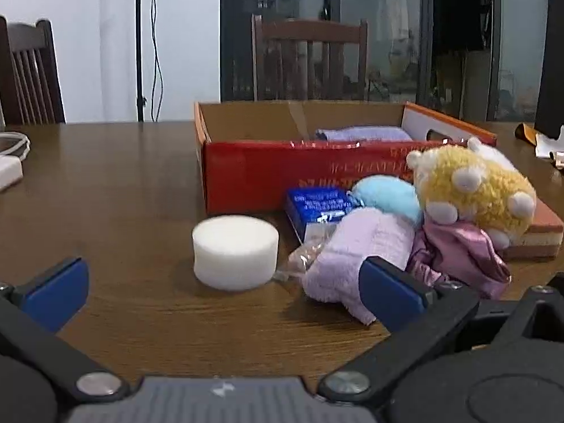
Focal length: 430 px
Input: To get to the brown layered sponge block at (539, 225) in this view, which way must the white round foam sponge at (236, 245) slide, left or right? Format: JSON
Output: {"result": "right"}
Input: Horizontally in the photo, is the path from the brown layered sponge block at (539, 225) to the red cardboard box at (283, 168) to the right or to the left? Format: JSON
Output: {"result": "left"}
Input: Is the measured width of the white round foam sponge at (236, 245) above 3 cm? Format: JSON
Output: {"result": true}
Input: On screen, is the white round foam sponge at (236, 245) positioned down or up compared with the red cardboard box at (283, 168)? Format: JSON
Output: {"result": "down"}
